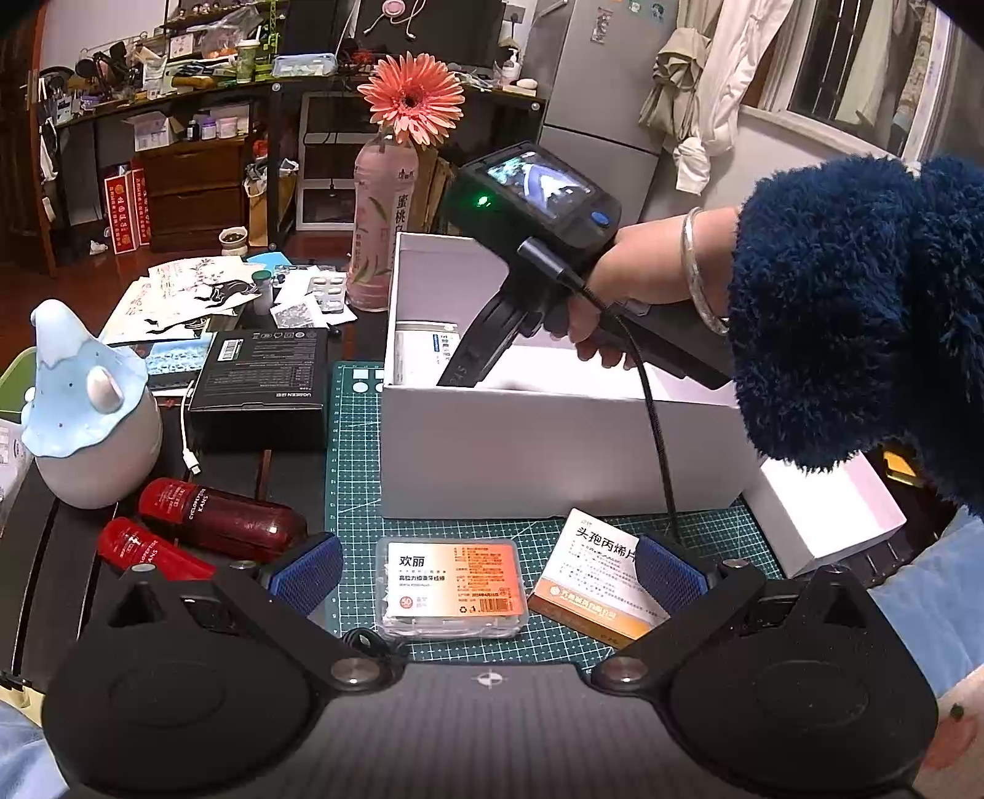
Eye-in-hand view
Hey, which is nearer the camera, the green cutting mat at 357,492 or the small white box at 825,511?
the green cutting mat
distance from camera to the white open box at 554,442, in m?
0.260 m
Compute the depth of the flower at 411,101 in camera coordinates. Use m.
0.328 m
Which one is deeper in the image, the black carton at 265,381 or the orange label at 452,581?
the black carton
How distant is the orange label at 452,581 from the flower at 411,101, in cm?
39.0 cm
